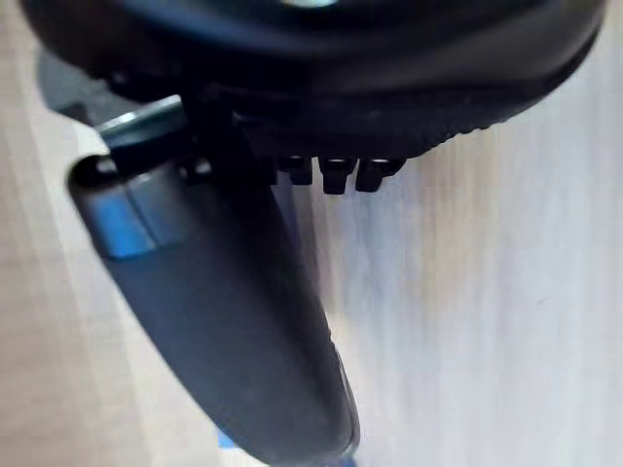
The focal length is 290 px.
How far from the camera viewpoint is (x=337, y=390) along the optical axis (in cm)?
7.2

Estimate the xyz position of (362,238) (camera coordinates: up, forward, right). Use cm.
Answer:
(-0.2, 18.1, 2.8)

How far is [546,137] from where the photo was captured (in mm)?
98

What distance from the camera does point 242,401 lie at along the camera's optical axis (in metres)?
0.061

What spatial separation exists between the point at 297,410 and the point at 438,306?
121 mm

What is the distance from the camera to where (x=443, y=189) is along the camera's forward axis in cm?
14.3

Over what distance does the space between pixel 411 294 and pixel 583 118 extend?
112mm

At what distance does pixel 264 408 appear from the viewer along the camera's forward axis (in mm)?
63

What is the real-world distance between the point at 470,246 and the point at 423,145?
87 mm

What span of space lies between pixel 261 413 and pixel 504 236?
0.113 meters

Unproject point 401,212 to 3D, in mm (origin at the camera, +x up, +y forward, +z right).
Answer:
(13, 162, 46)

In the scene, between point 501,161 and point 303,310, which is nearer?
point 303,310

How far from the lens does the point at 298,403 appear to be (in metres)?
0.064

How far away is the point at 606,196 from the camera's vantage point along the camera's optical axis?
89 millimetres

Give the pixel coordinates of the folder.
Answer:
(227,444)

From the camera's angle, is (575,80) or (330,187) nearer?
(575,80)

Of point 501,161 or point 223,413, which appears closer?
point 223,413

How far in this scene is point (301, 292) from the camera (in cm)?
6.1
